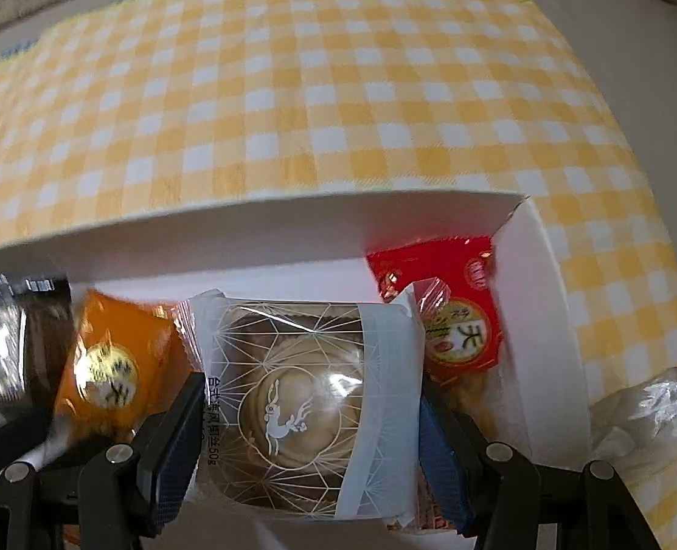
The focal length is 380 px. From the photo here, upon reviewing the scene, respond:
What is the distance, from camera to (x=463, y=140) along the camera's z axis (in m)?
0.216

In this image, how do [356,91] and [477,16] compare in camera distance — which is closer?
[356,91]

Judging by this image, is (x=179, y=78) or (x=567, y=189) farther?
(x=179, y=78)

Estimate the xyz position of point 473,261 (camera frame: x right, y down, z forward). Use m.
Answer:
(0.061, -0.007, 0.164)

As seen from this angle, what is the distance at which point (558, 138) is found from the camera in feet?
0.719

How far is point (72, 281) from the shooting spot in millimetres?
170

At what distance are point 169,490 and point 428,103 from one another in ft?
0.807

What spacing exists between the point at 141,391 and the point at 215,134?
0.521ft

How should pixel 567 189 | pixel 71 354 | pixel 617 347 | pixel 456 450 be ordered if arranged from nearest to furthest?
1. pixel 456 450
2. pixel 71 354
3. pixel 617 347
4. pixel 567 189

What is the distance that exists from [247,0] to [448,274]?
0.295 metres

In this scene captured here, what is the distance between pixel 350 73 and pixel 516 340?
19.8cm

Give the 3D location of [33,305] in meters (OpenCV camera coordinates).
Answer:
(-0.156, 0.015, 0.147)

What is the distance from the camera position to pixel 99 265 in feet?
0.534

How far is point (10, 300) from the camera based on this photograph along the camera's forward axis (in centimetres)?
14.4

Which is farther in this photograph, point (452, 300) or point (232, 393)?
point (452, 300)

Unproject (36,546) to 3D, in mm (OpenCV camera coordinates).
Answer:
(-57, 53, 40)

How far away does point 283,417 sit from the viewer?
0.337 feet

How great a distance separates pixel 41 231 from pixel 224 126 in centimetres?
14.5

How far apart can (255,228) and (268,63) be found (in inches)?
6.12

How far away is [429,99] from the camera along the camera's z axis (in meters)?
0.227

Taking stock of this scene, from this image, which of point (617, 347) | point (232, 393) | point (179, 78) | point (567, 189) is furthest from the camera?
point (179, 78)

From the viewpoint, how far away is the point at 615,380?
162 millimetres

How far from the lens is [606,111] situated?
23.3 centimetres
